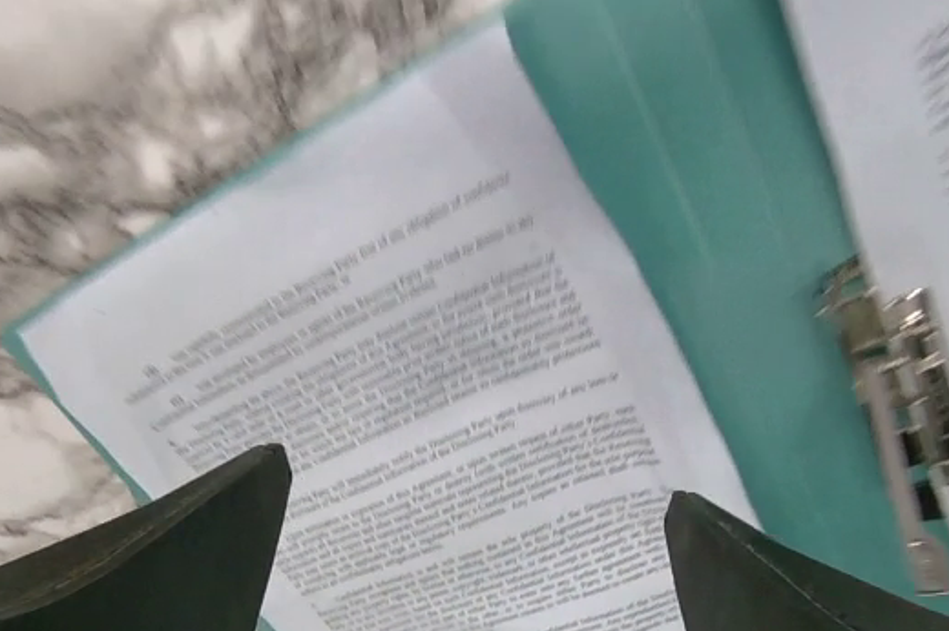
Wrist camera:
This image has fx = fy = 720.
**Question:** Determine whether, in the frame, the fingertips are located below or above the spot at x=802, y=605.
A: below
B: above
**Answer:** B

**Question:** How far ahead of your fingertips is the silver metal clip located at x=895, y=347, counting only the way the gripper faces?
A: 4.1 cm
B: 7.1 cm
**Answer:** B

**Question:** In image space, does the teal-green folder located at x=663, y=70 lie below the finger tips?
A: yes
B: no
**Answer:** B

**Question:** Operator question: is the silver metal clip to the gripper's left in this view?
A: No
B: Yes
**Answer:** A

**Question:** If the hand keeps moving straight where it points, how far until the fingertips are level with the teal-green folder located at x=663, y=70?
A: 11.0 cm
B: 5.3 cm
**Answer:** A

